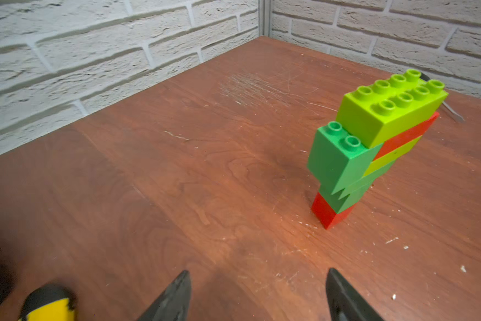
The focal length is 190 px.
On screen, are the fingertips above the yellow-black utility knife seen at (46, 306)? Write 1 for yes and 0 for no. 1
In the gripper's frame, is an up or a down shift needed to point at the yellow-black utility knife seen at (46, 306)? down
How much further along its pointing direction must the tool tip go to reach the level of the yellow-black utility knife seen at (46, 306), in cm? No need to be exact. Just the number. 3
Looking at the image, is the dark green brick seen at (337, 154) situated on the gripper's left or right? right
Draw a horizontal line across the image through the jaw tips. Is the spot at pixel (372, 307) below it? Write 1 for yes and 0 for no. 1
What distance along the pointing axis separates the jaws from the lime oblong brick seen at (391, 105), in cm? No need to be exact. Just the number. 5
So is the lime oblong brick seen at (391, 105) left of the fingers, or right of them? right
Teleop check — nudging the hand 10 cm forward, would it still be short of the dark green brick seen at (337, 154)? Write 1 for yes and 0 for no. 0
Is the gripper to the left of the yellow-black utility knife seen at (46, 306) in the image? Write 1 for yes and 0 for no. 0
